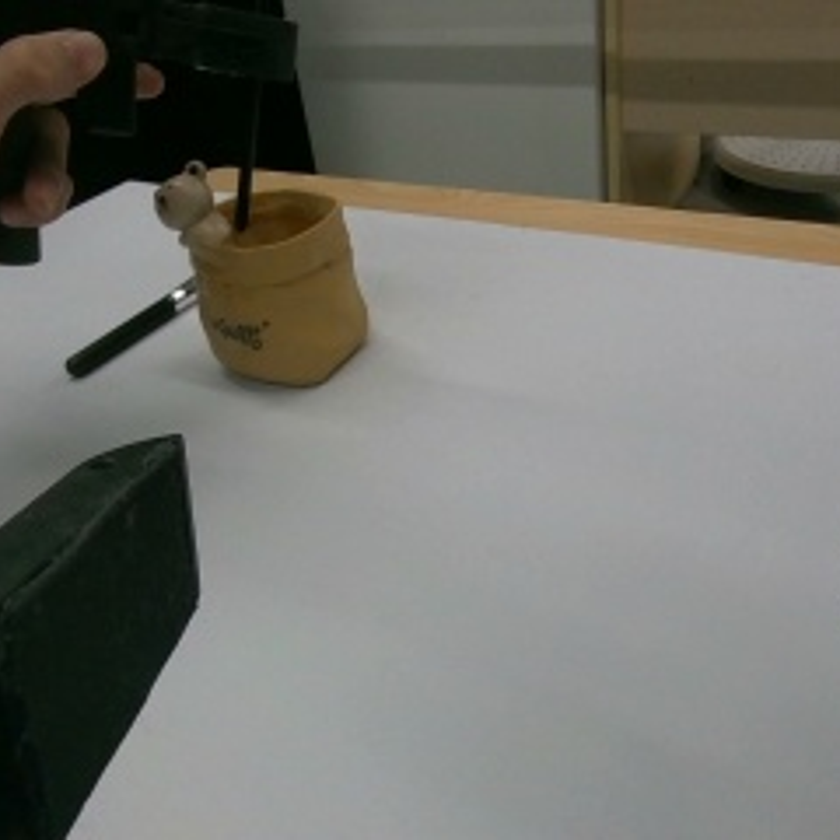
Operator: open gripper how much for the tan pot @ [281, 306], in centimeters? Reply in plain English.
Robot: A gripper closing on the tan pot @ [281, 306] needs an opening of about 7.5 cm.
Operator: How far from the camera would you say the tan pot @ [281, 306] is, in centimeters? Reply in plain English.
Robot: The range from the camera to the tan pot @ [281, 306] is 35.3 cm.
